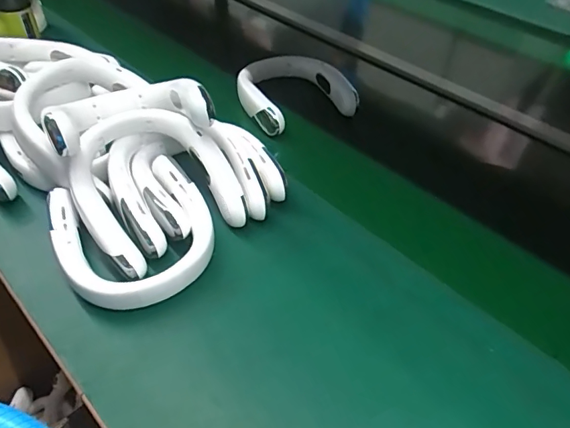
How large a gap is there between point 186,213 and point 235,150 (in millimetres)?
122

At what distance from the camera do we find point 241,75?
0.86 metres

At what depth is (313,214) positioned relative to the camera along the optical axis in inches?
24.75

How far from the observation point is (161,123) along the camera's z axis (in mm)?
617

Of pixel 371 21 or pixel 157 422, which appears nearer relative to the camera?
pixel 157 422

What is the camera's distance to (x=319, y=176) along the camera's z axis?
0.75 m

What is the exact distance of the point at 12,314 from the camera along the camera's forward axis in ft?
3.04

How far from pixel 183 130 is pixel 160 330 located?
27.2 centimetres

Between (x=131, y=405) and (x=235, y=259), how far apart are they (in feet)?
0.68

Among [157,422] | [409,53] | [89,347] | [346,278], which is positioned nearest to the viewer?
[157,422]

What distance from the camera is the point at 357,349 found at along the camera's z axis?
1.634 feet

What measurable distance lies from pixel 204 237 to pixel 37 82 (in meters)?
0.34

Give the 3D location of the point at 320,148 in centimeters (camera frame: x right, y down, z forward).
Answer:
(6.1, -11.0, 76.1)

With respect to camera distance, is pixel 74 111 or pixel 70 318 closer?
pixel 70 318

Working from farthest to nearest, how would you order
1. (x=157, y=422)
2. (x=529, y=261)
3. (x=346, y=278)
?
(x=529, y=261) → (x=346, y=278) → (x=157, y=422)

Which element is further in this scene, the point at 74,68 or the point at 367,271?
the point at 74,68

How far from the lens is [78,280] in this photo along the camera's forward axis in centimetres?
50.2

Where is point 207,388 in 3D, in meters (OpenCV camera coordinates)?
(-0.080, 0.180, 0.466)

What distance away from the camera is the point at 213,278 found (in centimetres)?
56.2

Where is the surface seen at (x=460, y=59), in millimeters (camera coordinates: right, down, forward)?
(684, -603, 1759)

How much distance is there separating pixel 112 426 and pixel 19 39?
2.247 ft

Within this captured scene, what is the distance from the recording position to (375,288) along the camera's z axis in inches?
21.42

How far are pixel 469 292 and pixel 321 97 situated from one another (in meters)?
0.45
